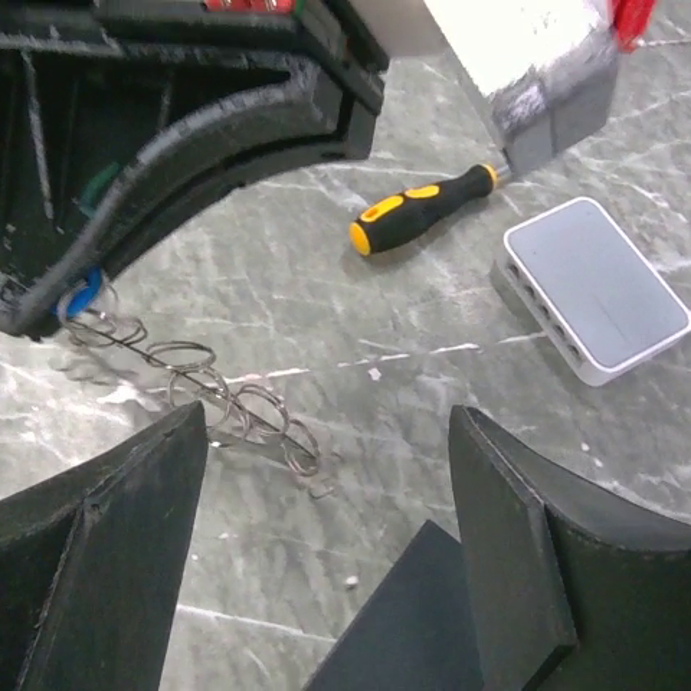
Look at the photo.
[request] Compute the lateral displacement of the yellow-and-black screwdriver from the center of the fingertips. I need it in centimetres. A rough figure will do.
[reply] Right 4 centimetres
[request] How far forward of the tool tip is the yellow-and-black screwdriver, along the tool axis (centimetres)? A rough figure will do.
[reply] 21 centimetres
